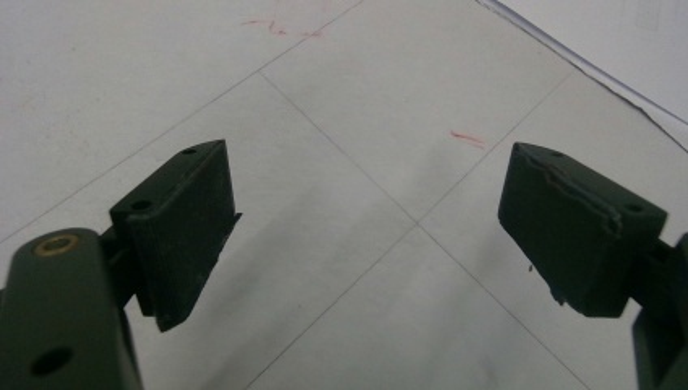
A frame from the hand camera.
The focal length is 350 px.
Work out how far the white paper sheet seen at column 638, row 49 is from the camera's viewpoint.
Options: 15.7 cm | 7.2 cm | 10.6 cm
15.7 cm
